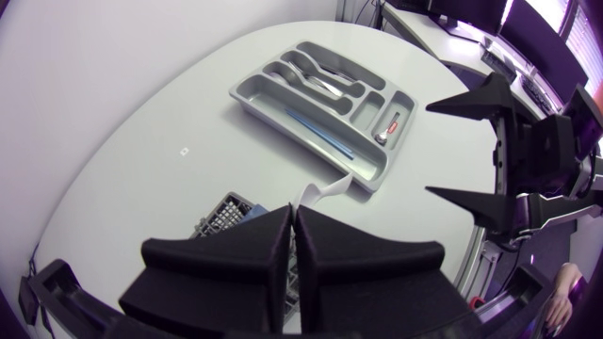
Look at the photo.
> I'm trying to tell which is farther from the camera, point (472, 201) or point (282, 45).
Out of point (472, 201) and point (282, 45), the one further from the camera is point (282, 45).
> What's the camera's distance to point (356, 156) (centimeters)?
From where the picture was taken, point (356, 156) is about 41.2 cm away.
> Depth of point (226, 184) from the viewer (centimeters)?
The distance between the lens and point (226, 184) is 38.7 cm.
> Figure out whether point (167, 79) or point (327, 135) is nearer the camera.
In the depth comparison of point (327, 135) and point (167, 79), the closer one is point (327, 135).
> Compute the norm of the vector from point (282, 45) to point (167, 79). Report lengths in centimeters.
From point (282, 45) to point (167, 79) it is 38.2 cm.
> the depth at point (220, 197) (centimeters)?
The distance from the camera to point (220, 197) is 37.3 cm.
